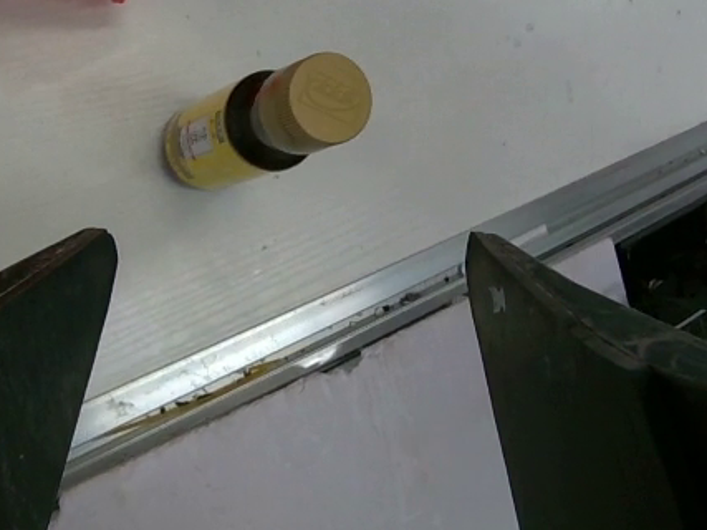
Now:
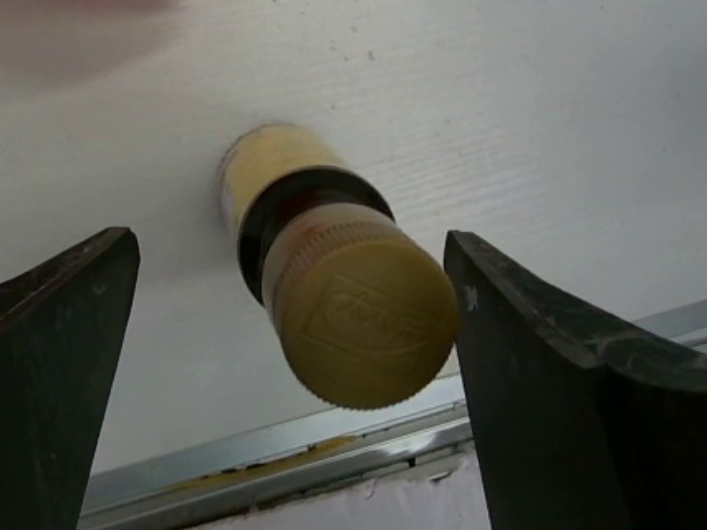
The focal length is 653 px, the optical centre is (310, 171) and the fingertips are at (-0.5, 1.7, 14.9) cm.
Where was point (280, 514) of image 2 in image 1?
[233, 422]
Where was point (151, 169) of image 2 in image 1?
[108, 145]
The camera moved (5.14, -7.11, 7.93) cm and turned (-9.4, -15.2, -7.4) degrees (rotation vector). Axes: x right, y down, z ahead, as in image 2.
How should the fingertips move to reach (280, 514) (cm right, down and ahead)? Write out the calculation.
In image 1: (233, 422)
Lens distortion: small
Without the rotation = (233, 422) rotated by (9.4, 15.2, 7.4) degrees = (383, 305)
Shift in y = 305 − 514 = -209 px
Pixels from centre = 305 − 171 = 134 px
Depth = (focal length × move down − pixels from centre × move ahead) / shift = (653 × (-7.11) − 134 × 7.93) / (-209) = (-4642.83 − 1062.62) / (-209) = -5705.45 / (-209) = 27.3 cm
Right of the camera ≈ -1.2 cm
Down from the camera ≈ 14.5 cm
From the fingertips = (right, down, depth) − fingertips = (-1.2, 14.5, 27.3) − (-0.5, 1.7, 14.9) = (-0.7, 12.8, 12.4) cm
Between the fingers? no
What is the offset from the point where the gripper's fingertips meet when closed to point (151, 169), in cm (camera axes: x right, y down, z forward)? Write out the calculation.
In image 1: (108, 145)
Lens distortion: small
Without the rotation = (108, 145) rotated by (9.4, 15.2, 7.4) degrees = (297, 25)
Shift in x = 297 − 151 = 146 px
Pixels from centre = 297 − 310 = -13 px
Depth = (focal length × move right − pixels from centre × move ahead) / shift = (653 × 5.14 − (-13) × 7.93) / 146 = (3356.42 − (-103.09)) / 146 = 3459.51 / 146 = 23.7 cm
Right of the camera = (x − centre x) × depth / focal length = (151 − 310) × 23.7 / 653 = -5.8 cm
Down from the camera = (y − centre y) × depth / focal length = (169 − 171) × 23.7 / 653 = -0.1 cm
From the fingertips = (right, down, depth) − fingertips = (-5.8, -0.1, 23.7) − (-0.5, 1.7, 14.9) = (-5.3, -1.8, 8.8) cm
Between the fingers? no
